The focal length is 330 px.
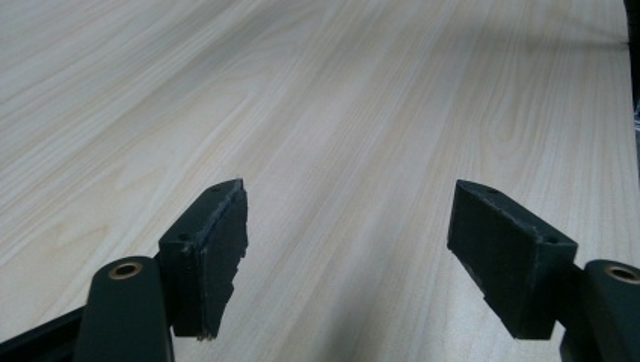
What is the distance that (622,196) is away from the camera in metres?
0.168

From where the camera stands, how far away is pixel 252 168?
18.0cm

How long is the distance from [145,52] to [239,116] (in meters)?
0.108

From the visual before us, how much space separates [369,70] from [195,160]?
13.3cm

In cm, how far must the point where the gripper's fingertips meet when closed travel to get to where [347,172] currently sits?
6.6

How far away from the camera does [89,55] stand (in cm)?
24.3

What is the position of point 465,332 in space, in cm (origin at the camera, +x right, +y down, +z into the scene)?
(5.9, 6.1, 13.0)

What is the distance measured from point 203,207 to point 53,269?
116mm

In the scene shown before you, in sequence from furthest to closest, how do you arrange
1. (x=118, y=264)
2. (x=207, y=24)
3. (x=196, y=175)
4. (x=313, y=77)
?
(x=207, y=24), (x=313, y=77), (x=196, y=175), (x=118, y=264)

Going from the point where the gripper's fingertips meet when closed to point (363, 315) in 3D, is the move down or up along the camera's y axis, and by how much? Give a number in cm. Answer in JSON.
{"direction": "down", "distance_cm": 4.9}

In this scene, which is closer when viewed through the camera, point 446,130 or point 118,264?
point 118,264

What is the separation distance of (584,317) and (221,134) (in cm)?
18.0

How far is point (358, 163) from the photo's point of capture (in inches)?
7.14

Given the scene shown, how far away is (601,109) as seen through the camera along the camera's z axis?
207 millimetres

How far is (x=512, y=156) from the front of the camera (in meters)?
0.184

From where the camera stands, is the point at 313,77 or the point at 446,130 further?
the point at 313,77

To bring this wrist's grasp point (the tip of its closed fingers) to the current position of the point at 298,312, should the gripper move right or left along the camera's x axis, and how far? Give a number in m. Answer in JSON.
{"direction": "left", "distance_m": 0.019}

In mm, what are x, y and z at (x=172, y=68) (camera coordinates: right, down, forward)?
(-104, -80, 233)

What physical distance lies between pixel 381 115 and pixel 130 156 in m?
0.150

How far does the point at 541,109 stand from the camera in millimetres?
207

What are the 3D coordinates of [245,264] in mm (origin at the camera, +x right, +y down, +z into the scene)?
(-33, 38, 147)

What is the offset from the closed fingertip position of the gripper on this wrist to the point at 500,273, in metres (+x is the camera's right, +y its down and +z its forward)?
(0.033, 0.016, -0.034)

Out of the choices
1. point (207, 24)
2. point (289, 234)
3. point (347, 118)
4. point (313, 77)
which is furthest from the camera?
point (207, 24)

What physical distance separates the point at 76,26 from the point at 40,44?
31 millimetres

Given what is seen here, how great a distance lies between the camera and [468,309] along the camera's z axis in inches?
5.32

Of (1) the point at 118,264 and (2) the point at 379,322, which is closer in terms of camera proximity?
(1) the point at 118,264

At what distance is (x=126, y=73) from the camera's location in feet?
0.756
